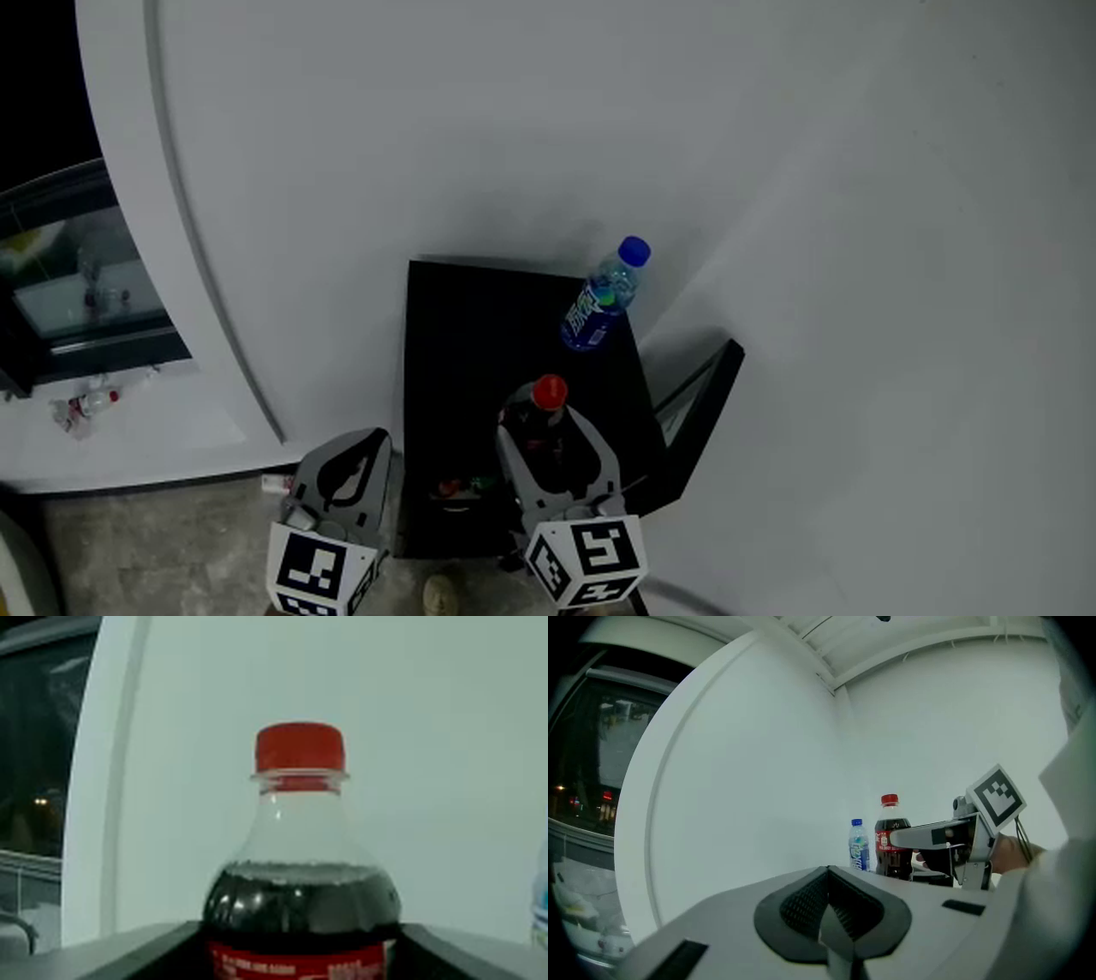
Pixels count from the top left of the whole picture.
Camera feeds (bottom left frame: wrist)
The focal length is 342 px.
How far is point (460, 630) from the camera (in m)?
0.508
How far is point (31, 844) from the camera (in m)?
0.858
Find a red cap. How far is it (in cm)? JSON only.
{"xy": [301, 751], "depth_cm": 9.7}
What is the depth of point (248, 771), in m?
0.514
